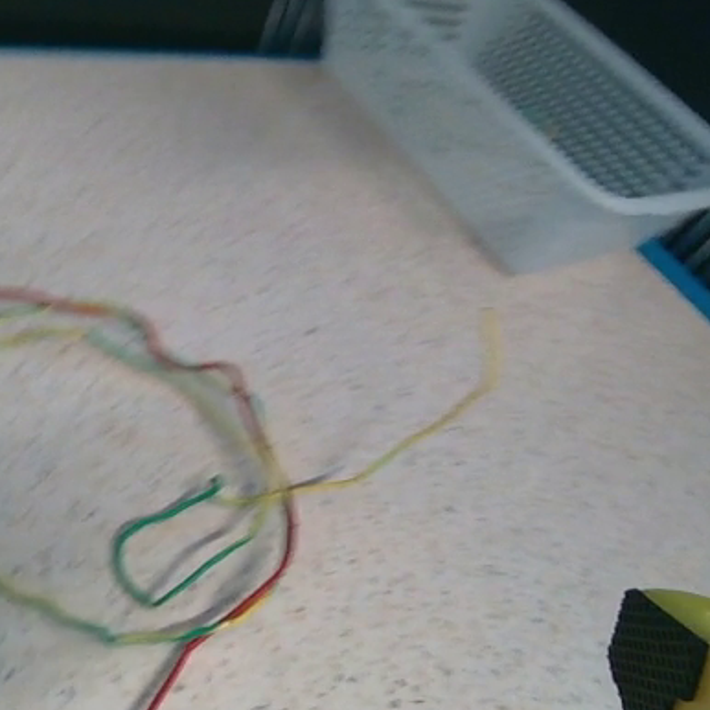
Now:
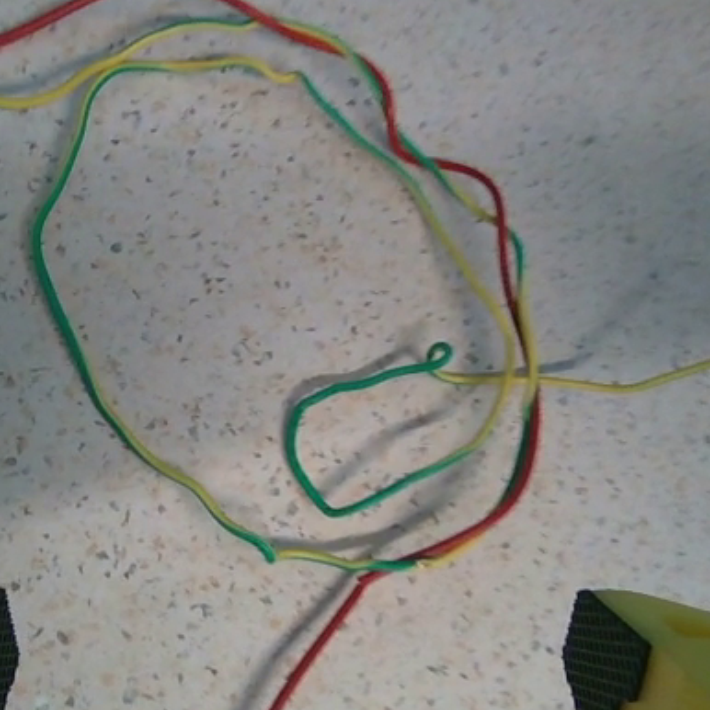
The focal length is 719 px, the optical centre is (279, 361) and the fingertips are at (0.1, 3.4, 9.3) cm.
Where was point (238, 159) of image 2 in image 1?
[54, 392]
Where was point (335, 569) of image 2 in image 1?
[168, 646]
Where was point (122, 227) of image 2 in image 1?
out of view
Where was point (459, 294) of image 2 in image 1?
[231, 447]
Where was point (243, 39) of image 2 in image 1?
[47, 319]
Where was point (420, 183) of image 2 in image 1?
[186, 382]
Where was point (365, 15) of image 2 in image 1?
[133, 287]
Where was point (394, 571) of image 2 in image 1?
[208, 635]
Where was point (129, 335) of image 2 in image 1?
out of view
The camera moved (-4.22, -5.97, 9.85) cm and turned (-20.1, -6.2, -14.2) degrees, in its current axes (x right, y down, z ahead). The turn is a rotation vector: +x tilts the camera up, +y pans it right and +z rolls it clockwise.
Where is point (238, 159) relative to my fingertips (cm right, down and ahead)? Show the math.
Same point in image 1: (54, 392)
Lens distortion: small
With the camera's turn undone = (54, 392) rotated by (20.1, 6.2, 14.2) degrees = (157, 88)
Disparity in x = 157 - 238 = -81 px
Pixels from centre = 157 - 279 = -122 px
Depth = (focal length · move right - pixels from centre · move ahead) / disparity = (719 · (-4.22) - (-122) · 9.85) / (-81) = (-3034.18 - (-1201.7)) / (-81) = -1832.48 / (-81) = 22.6 cm
Right of the camera = (x - centre x) · depth / focal length = (238 - 279) · 22.6 / 719 = -1.3 cm
Down from the camera = (y - centre y) · depth / focal length = (159 - 361) · 22.6 / 719 = -6.3 cm
Offset = (right, down, depth) - fingertips = (-1.3, -6.3, 22.6) - (0.1, 3.4, 9.3) = (-1.4, -9.7, 13.3) cm
Between the fingers? no
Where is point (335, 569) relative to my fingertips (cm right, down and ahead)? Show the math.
Same point in image 1: (168, 646)
Lens distortion: small
With the camera's turn undone = (168, 646) rotated by (20.1, 6.2, 14.2) degrees = (220, 357)
Disparity in y = 357 - 569 = -212 px
Pixels from centre = 357 - 361 = -4 px
Depth = (focal length · move down - pixels from centre · move ahead) / disparity = (719 · (-5.97) - (-4) · 9.85) / (-212) = (-4292.43 - (-39.4)) / (-212) = -4253.03 / (-212) = 20.1 cm
Right of the camera = (x - centre x) · depth / focal length = (335 - 279) · 20.1 / 719 = 1.6 cm
Down from the camera = (y - centre y) · depth / focal length = (569 - 361) · 20.1 / 719 = 5.8 cm
Offset = (right, down, depth) - fingertips = (1.6, 5.8, 20.1) - (0.1, 3.4, 9.3) = (1.5, 2.4, 10.8) cm
Between the fingers? no
